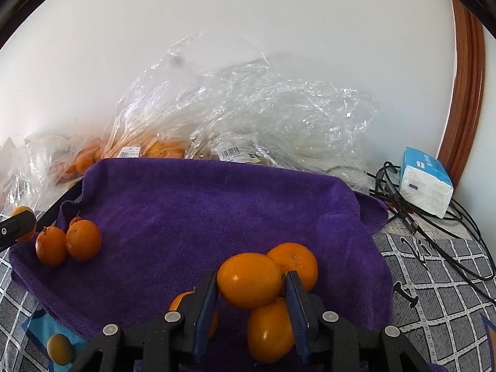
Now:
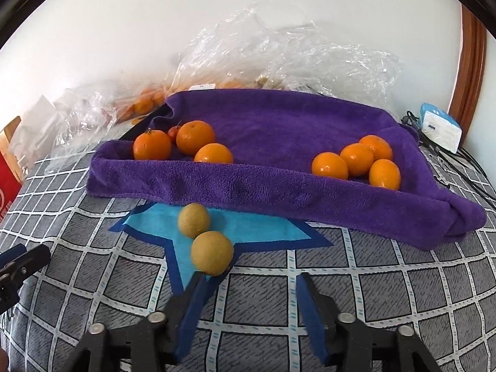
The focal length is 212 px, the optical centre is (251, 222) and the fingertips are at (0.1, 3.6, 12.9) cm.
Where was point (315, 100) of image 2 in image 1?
[240, 172]
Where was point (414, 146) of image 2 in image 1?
[362, 253]
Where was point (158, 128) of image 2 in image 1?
[66, 215]
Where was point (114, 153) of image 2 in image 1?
[24, 250]
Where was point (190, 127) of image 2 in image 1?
[73, 232]
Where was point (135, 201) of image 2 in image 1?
[36, 304]
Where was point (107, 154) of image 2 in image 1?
[19, 251]
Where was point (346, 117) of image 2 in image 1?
[281, 192]
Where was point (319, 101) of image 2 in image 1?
[245, 173]
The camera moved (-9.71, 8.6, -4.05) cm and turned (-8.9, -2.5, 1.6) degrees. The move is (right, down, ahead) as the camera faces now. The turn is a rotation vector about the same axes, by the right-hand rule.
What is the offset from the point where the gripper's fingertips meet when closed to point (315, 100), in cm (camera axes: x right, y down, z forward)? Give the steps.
In image 1: (240, 172)
Lens distortion: too large to triangulate
Depth by eye ~ 26.0 cm
Right of the camera ~ 9.3 cm
Down from the camera ~ -17.7 cm
From the fingertips = (right, down, depth) - fingertips = (9.3, -17.7, 26.0) - (0.1, 3.6, 12.9) = (9.2, -21.3, 13.1) cm
Is that point where the fingertips would close? no
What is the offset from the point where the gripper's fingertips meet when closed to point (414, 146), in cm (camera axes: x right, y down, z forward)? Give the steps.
In image 1: (362, 253)
Lens distortion: too large to triangulate
Depth by eye ~ 17.5 cm
Right of the camera ~ 18.3 cm
Down from the camera ~ -8.5 cm
From the fingertips = (right, down, depth) - fingertips = (18.3, -8.5, 17.5) - (0.1, 3.6, 12.9) = (18.2, -12.1, 4.6) cm
Is that point where the fingertips would close? no
